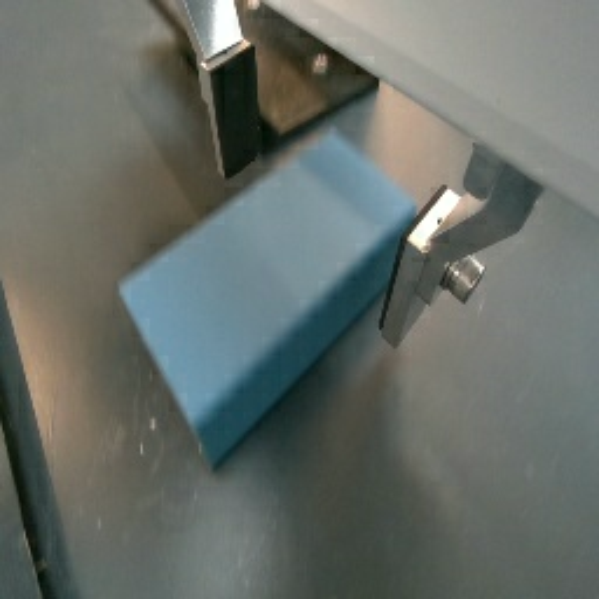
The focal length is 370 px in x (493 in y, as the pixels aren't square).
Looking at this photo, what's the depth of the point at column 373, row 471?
Roughly 12.7 cm from the viewpoint.

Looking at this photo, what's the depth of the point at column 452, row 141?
Roughly 20.8 cm from the viewpoint.

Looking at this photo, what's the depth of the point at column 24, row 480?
Roughly 12.4 cm from the viewpoint.

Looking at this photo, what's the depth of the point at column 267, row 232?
Roughly 13.3 cm from the viewpoint.

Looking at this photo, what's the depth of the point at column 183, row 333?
Roughly 11.3 cm from the viewpoint.

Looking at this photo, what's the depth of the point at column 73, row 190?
Roughly 18.7 cm from the viewpoint.

